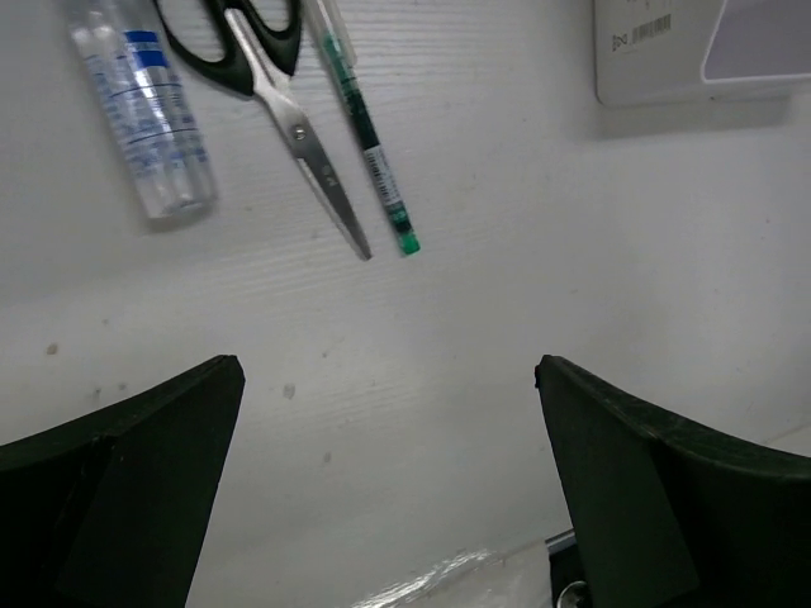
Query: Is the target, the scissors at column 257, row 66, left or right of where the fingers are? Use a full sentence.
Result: The lateral correction needed for the scissors at column 257, row 66 is to the left.
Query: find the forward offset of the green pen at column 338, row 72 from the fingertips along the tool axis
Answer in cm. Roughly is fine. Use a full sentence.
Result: For the fingertips to be even with the green pen at column 338, row 72, the arm must advance 16 centimetres.
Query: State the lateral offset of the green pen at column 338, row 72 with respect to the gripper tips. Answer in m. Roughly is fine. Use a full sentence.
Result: The side offset from the fingertips to the green pen at column 338, row 72 works out to 0.03 metres left.
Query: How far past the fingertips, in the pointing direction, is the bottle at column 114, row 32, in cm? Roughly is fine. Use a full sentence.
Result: Depth-wise, along the approach, the bottle at column 114, row 32 lies in front of the fingers by 12 centimetres.
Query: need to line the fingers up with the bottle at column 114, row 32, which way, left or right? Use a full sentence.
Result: Relative to my fingers, the bottle at column 114, row 32 is on my left.
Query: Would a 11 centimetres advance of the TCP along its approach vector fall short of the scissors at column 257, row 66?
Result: Yes
